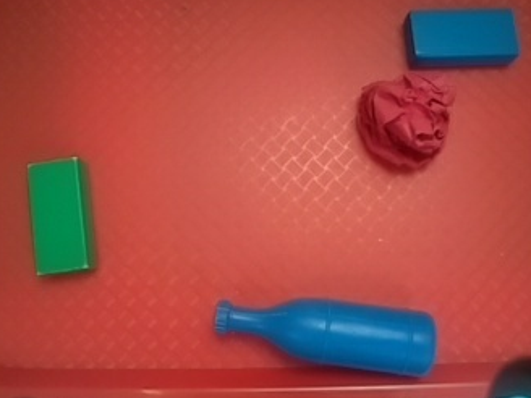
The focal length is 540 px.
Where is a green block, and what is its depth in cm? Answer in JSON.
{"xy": [60, 217], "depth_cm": 30.2}
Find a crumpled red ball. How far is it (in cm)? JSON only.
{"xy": [405, 122], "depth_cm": 30.3}
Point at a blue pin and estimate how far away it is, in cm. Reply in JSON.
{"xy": [331, 335], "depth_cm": 27.5}
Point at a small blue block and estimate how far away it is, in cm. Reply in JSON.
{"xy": [462, 39], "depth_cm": 31.5}
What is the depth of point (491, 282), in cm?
30.8
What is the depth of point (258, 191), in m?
0.314
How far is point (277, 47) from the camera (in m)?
0.325
